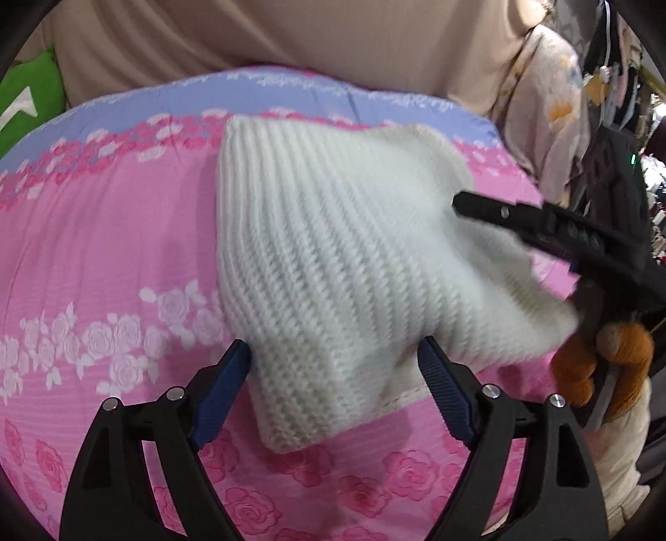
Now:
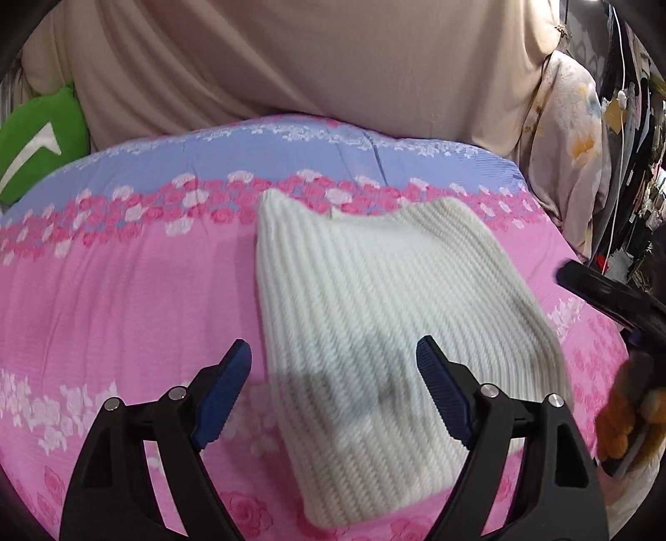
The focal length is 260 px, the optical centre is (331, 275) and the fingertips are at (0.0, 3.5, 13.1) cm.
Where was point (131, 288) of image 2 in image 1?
[99, 212]
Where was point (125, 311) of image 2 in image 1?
[90, 234]
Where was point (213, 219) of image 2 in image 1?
[185, 145]
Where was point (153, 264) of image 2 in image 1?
[122, 188]
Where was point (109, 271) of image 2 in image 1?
[78, 201]
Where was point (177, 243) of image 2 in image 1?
[149, 167]
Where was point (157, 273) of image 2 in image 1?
[126, 194]
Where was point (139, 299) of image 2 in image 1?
[105, 220]
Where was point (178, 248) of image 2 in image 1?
[149, 171]
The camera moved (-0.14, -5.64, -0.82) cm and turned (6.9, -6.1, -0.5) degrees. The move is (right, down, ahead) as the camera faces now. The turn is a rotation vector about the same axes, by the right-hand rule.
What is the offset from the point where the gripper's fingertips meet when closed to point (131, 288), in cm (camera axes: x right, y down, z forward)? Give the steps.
Same point in image 1: (99, 212)
Lens distortion: too large to triangulate
Depth by eye ≈ 21.0 cm
Right of the camera ≈ -20.7 cm
Down from the camera ≈ 1.4 cm
From the fingertips = (right, down, depth) - fingertips = (-20.7, 1.4, 21.0) - (0.0, 3.5, 13.1) = (-20.7, -2.1, 7.9) cm
If I closed now, would that point be between the fingertips? no
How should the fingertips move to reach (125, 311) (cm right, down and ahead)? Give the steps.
Same point in image 1: (90, 234)
Lens distortion: too large to triangulate
Depth by eye ≈ 19.3 cm
Right of the camera ≈ -20.1 cm
Down from the camera ≈ 3.6 cm
From the fingertips = (right, down, depth) - fingertips = (-20.1, 3.6, 19.3) - (0.0, 3.5, 13.1) = (-20.1, 0.1, 6.2) cm
If I closed now, would that point be between the fingertips? no
